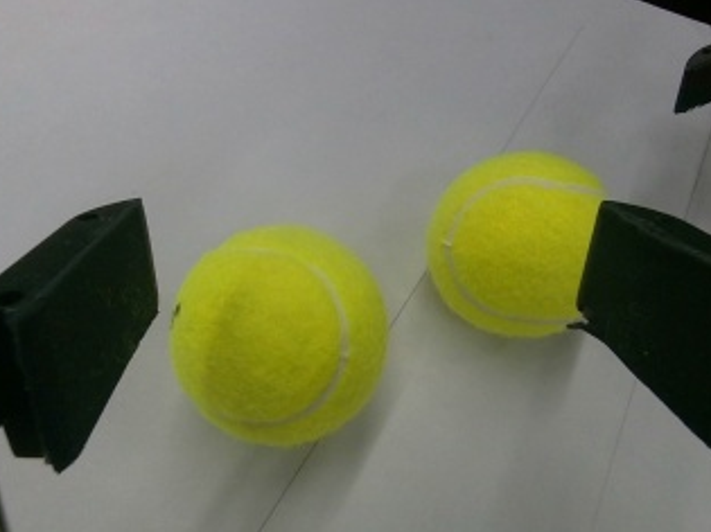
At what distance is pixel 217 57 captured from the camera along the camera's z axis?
0.269m

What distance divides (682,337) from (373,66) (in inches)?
9.67

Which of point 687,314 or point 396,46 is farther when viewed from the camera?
point 396,46

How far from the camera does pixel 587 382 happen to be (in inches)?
7.65

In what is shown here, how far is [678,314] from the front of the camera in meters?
0.075

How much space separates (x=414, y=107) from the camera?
26.8 centimetres

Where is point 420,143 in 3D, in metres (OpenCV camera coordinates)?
(0.033, -0.063, 0.253)

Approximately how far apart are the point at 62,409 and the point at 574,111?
0.293m

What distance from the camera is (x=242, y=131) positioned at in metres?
0.241

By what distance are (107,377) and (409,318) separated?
0.135 m

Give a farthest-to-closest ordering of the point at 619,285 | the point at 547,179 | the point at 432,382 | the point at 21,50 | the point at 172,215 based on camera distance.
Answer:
1. the point at 21,50
2. the point at 172,215
3. the point at 432,382
4. the point at 547,179
5. the point at 619,285

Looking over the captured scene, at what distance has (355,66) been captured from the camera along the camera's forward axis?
11.02 inches

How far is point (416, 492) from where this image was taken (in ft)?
0.537

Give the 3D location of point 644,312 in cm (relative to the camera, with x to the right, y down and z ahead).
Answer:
(4.7, 0.8, 8.2)

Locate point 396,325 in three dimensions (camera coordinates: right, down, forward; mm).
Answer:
(16, 24, 196)

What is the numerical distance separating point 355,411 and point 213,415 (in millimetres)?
40

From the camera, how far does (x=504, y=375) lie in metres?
0.191

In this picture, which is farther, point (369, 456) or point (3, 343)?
point (369, 456)

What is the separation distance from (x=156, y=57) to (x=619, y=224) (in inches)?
10.14

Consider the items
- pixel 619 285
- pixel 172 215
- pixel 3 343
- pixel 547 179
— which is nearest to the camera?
pixel 3 343

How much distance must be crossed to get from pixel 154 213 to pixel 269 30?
0.481 feet

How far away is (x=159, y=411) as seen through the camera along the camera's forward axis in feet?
0.543

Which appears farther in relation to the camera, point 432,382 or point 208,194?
point 208,194
